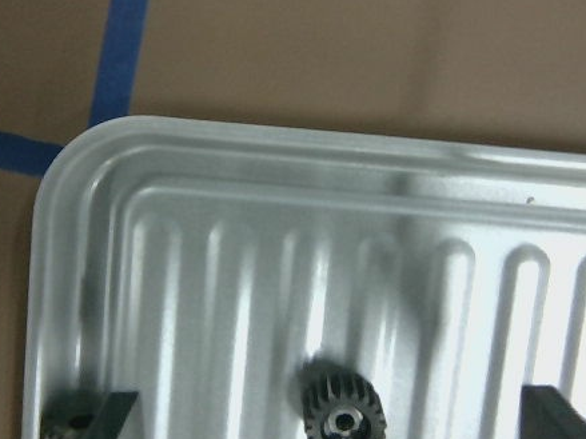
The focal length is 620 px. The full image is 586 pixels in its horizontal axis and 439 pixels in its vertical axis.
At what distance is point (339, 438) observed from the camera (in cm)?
17.0

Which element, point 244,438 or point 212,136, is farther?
point 244,438

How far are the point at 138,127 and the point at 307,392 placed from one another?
0.086 metres

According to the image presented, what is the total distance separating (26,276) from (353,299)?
9.1 centimetres

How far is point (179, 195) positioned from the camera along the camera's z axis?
0.167 m

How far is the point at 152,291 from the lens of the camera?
172mm

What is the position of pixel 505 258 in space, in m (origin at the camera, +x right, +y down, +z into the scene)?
(0.058, 0.010, 0.171)

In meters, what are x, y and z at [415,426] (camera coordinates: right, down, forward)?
(0.034, 0.058, 0.180)

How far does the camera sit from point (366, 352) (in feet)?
0.576

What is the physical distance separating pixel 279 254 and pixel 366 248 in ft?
0.078

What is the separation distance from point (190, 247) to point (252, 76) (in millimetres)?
49

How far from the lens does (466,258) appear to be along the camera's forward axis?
171mm

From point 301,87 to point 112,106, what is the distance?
2.00 inches

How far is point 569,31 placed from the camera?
163 millimetres

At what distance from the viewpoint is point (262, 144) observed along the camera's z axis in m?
0.155

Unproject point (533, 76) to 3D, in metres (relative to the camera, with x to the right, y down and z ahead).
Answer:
(0.064, -0.038, 0.165)

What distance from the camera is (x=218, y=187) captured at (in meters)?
0.167

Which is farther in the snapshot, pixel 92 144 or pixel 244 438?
pixel 244 438

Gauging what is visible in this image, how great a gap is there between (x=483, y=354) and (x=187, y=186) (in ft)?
0.308

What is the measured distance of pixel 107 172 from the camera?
162mm
